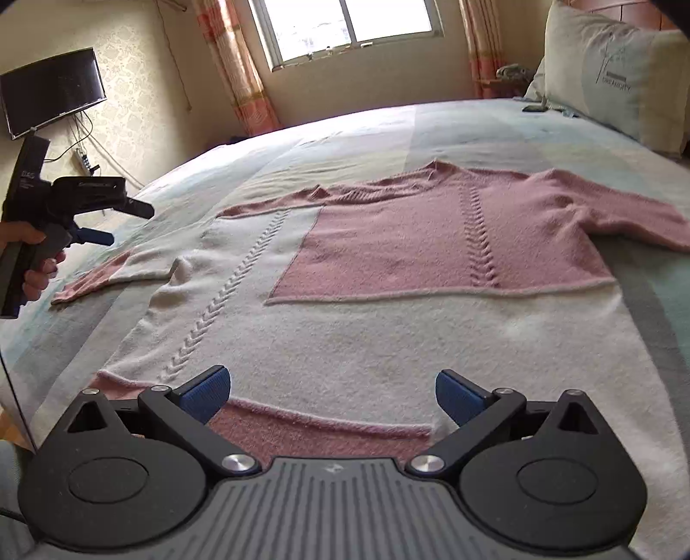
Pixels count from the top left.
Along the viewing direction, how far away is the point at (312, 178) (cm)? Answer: About 53.1 centimeters.
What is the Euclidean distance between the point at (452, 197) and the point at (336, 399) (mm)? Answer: Just about 267 millimeters.
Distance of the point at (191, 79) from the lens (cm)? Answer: Roughly 207.7 centimeters from the viewpoint.
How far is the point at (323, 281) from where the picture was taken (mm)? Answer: It's roughly 267 millimeters from the lens.
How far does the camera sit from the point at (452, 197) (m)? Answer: The camera is 0.334 meters from the point at (452, 197).
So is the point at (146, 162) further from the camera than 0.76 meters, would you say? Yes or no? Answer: Yes
